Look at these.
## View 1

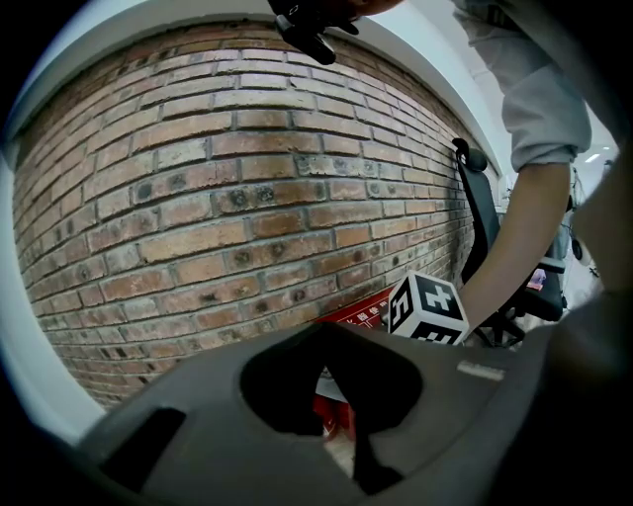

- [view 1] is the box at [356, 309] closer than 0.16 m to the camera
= no
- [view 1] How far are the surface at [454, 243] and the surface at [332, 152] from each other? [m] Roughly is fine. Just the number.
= 0.89
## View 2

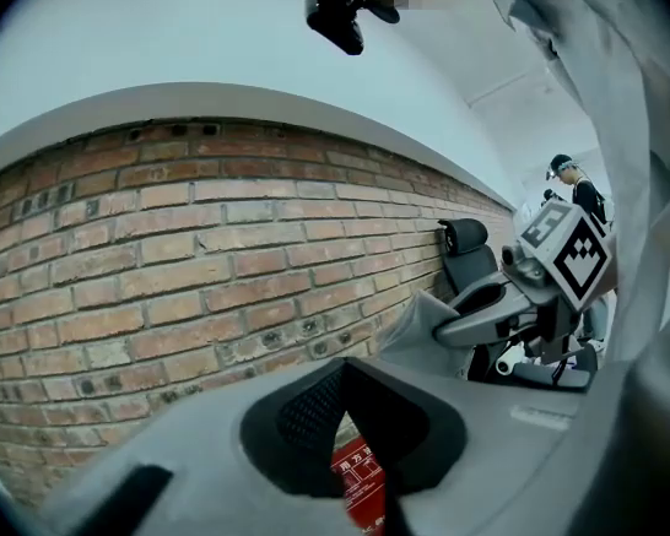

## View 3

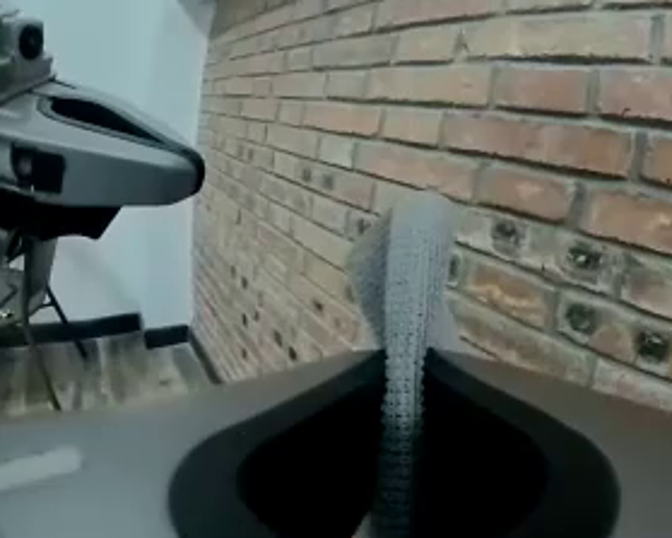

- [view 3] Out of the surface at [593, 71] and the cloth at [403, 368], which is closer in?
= cloth at [403, 368]
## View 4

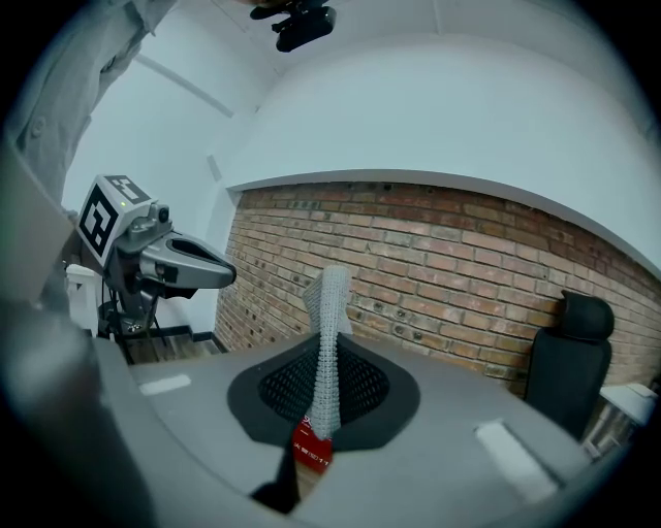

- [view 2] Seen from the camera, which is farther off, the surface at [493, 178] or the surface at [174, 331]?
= surface at [493, 178]
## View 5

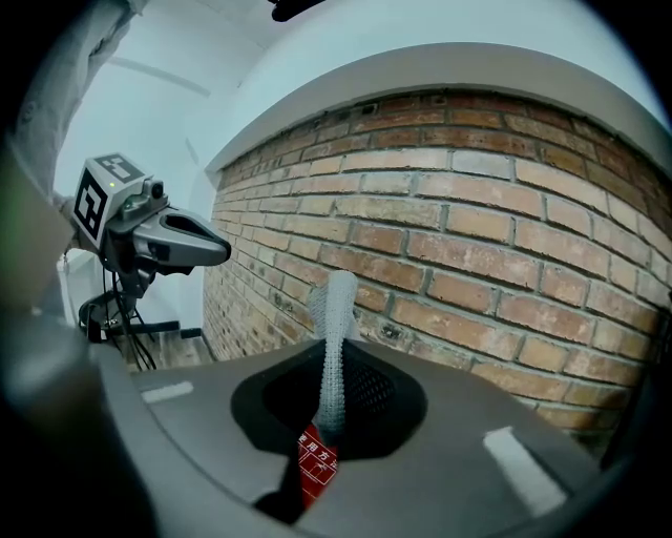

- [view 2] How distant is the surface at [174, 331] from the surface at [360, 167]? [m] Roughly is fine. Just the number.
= 0.68
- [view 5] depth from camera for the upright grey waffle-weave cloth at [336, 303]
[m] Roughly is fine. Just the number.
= 0.11
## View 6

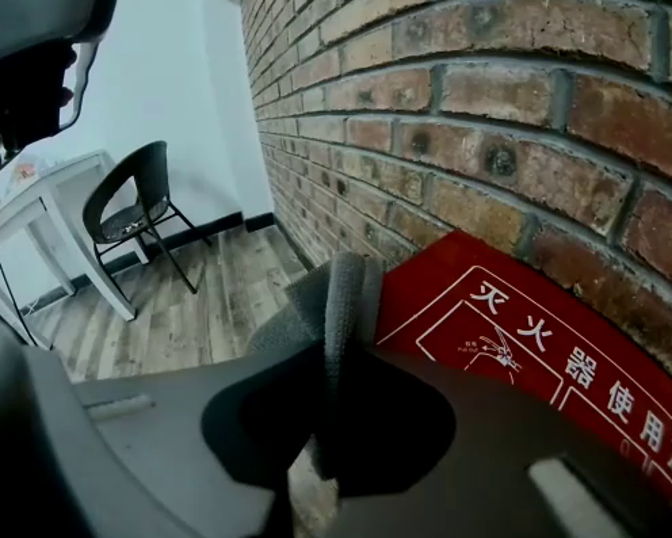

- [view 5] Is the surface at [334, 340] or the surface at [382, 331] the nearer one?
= surface at [334, 340]
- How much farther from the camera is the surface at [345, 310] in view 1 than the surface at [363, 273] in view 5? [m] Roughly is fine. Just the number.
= 0.06
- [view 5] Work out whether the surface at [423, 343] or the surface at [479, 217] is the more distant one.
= surface at [423, 343]
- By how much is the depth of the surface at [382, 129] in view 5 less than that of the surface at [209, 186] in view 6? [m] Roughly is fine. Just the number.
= 0.80
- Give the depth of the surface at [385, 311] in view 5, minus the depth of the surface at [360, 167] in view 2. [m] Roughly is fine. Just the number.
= -0.29
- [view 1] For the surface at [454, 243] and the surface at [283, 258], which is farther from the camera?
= surface at [454, 243]
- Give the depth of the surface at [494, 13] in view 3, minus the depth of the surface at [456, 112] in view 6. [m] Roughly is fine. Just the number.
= 0.19
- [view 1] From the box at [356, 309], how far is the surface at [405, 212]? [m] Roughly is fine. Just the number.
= 0.36
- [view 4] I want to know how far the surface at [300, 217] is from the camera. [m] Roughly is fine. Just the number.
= 0.87
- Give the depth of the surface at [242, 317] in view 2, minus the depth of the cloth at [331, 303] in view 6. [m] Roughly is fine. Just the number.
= 0.26
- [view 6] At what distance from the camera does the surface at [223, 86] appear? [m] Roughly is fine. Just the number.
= 0.72
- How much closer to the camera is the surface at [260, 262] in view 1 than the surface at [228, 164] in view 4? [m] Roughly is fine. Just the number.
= 0.83
